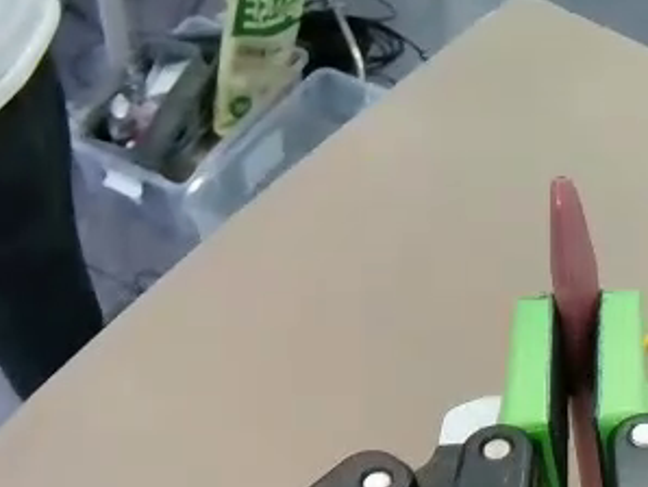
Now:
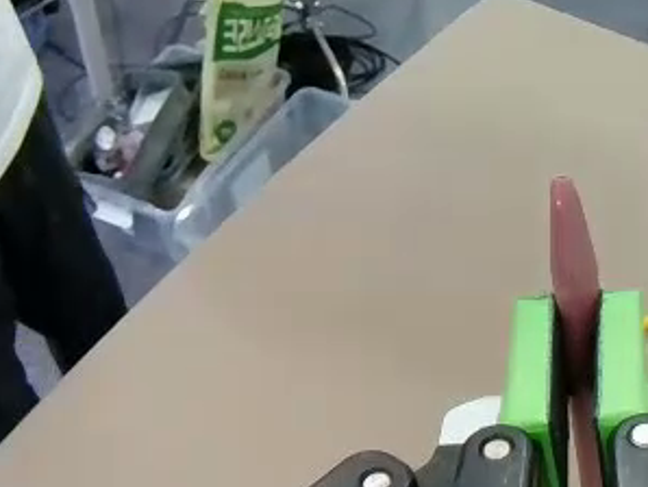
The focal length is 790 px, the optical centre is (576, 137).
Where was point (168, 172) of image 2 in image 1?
[180, 145]
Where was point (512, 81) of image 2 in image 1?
[531, 84]
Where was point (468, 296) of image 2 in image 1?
[475, 300]
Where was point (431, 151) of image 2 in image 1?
[447, 150]
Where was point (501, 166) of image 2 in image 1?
[515, 170]
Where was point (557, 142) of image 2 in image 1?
[573, 149]
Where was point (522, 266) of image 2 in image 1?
[531, 273]
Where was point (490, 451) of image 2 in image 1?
on the gripper
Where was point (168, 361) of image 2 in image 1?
[173, 347]
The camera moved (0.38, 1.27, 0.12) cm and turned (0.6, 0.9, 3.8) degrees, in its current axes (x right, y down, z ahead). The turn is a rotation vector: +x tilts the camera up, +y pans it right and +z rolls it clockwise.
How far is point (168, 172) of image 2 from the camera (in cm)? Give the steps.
Same point in image 1: (180, 145)
Lens distortion: too large to triangulate
Estimated depth: about 153.2 cm
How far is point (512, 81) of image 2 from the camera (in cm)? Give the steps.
Same point in image 1: (531, 84)
Lens distortion: small
With the camera's turn undone = (531, 84) rotated by (-0.6, -0.9, -3.8) degrees = (515, 96)
Parallax in y = 96 - 81 = 15 px
Pixels from centre = 96 - 137 = -41 px
Depth = (focal length * move down - pixels from centre * move ahead) / parallax = (790 * 1.27 - (-41) * 0.12) / 15 = (1003.3 - (-4.92)) / 15 = 1008.22 / 15 = 67.2 cm
